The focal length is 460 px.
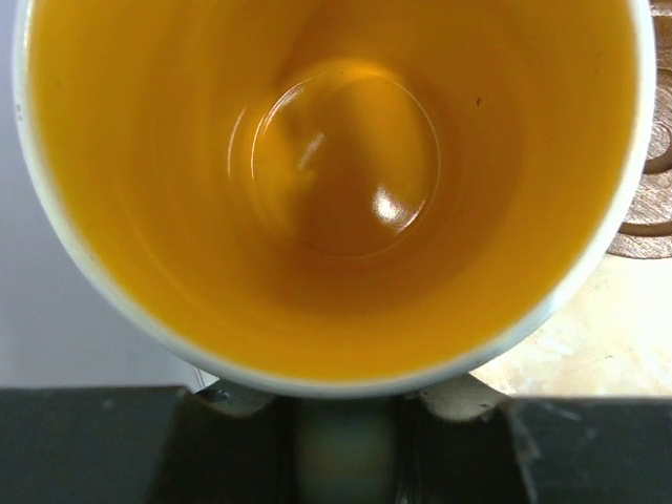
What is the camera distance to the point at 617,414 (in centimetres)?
3.2

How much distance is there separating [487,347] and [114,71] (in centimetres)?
8.7

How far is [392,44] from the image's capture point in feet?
0.491

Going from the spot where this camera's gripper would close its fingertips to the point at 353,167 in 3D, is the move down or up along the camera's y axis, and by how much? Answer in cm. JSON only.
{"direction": "up", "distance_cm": 5.1}

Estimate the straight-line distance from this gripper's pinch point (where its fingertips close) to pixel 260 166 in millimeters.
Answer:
64

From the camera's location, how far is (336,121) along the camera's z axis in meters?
0.168

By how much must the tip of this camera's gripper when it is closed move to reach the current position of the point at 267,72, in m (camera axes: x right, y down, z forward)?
(-0.028, -0.079, 0.002)

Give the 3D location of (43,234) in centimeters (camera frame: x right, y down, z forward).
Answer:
(-13.4, -0.8, 21.1)

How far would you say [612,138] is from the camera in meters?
0.069

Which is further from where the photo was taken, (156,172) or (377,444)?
(156,172)

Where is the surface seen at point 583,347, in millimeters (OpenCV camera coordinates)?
(108, 41, 193)

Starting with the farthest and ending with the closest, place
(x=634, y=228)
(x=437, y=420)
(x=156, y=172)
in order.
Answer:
1. (x=634, y=228)
2. (x=156, y=172)
3. (x=437, y=420)

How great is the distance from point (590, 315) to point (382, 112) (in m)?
0.124

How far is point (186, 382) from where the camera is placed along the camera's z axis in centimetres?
21.1

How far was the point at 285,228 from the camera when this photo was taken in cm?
17.2

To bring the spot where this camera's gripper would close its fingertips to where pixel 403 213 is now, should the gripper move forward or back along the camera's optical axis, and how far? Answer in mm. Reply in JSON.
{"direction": "forward", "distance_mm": 23}

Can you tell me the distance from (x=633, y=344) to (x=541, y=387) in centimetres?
4.3

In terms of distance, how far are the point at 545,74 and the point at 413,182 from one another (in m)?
0.082

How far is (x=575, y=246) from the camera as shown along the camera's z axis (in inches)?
2.66

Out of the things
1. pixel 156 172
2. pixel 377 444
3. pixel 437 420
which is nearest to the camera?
pixel 437 420

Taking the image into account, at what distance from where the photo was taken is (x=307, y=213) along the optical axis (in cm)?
17.2

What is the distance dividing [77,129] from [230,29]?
0.060 m

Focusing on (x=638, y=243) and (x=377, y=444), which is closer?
(x=377, y=444)

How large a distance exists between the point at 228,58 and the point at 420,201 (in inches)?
3.28

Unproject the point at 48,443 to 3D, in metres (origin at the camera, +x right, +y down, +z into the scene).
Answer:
(-0.020, 0.013, 0.032)

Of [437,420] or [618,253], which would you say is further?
[618,253]

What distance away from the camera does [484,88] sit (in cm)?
12.0
